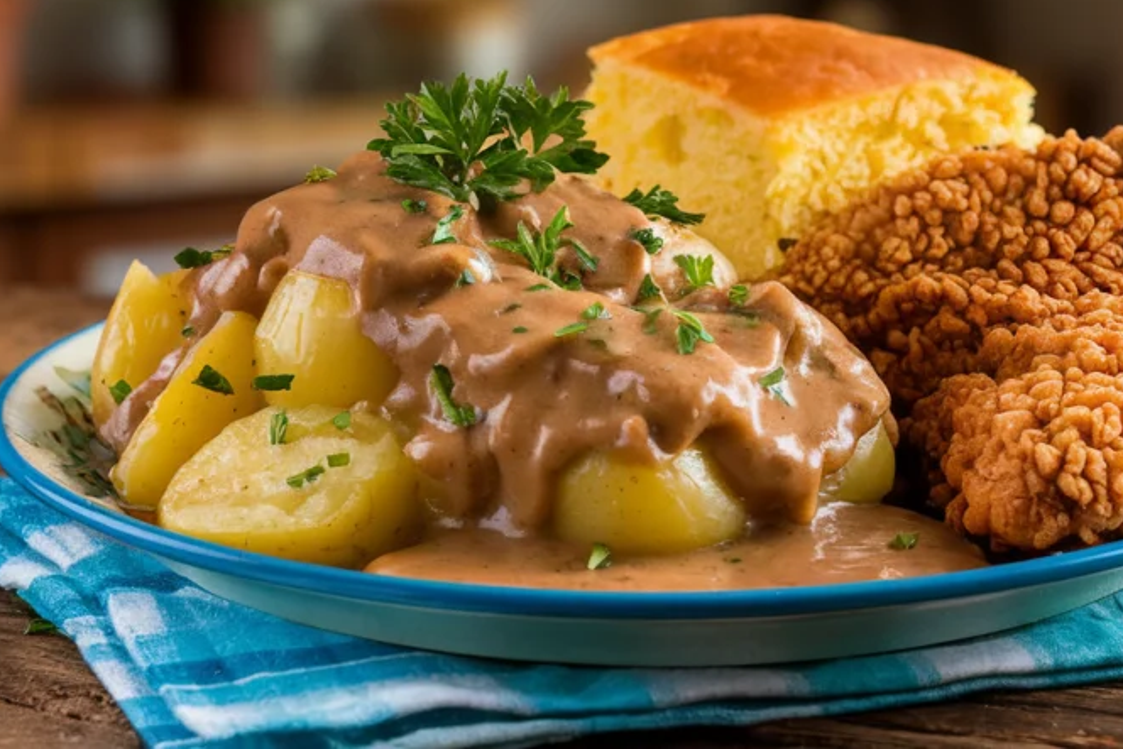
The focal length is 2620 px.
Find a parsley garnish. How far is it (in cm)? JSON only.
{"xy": [484, 139], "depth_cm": 54.0}
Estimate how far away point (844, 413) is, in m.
0.514
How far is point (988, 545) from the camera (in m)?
0.506
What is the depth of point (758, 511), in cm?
50.0
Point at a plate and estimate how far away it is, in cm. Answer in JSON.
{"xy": [631, 616], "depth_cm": 45.6}
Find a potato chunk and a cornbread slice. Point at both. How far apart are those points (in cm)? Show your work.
Potato chunk: pixel (300, 489), depth: about 49.5 cm
Cornbread slice: pixel (787, 120), depth: about 60.8 cm
Difference in the image plane: about 12.3 cm
Depth difference = 60.8 - 49.5 = 11.3 cm
Distance = sqrt(difference in the image plane^2 + depth difference^2) = sqrt(12.3^2 + 11.3^2) = 16.7 cm
